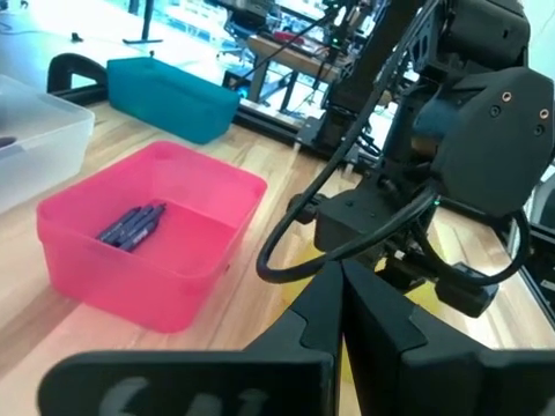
**Question:** At what distance from the camera does the red bin @ column 150, row 231 appear (millimetres)? A rough figure will do.
**Answer:** Roughly 374 mm

**Question:** Estimate the true distance between the point at column 386, row 321 and the red bin @ column 150, row 231. In millimetres, please. A rough figure will do.
**Answer:** Roughly 338 mm

**Question:** What depth would a depth sensor at the camera report for the point at column 13, row 105 (millimetres)? A rough figure will do.
**Answer:** Roughly 424 mm

**Question:** depth of the point at column 4, row 41
In millimetres, please. A rough figure will do.
**Answer:** Roughly 2980 mm

**Question:** Range to the point at column 294, row 346 (millimetres)? A rough figure will do.
**Answer:** Roughly 59 mm

**Question:** Tell me how much more distant the point at column 17, row 258 is than the point at column 386, row 321. In millimetres, please. A rough figure will do.
**Answer:** Roughly 237 mm

**Question:** Compute the norm of the vector from the point at column 68, row 332 to the point at column 4, row 41. In millimetres, please. A rough figure will do.
**Answer:** Roughly 3591 mm

